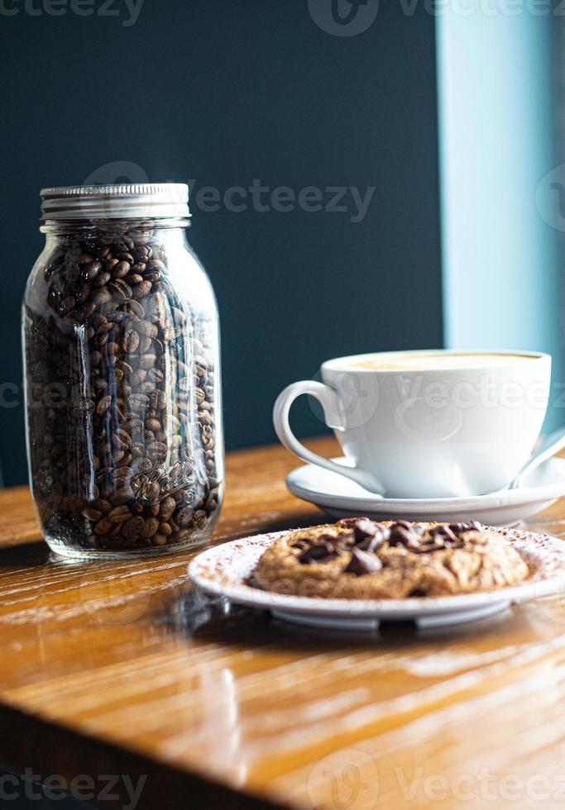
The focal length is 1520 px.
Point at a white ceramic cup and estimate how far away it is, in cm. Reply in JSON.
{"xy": [427, 419], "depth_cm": 74.8}
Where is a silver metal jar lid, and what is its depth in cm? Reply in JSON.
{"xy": [116, 201], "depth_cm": 70.9}
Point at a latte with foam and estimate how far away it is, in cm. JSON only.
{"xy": [433, 362], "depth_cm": 83.5}
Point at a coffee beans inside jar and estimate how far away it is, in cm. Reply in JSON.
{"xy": [122, 382], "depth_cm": 70.8}
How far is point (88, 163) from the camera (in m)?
1.206
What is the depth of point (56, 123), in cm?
117.8
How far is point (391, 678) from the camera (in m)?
0.560
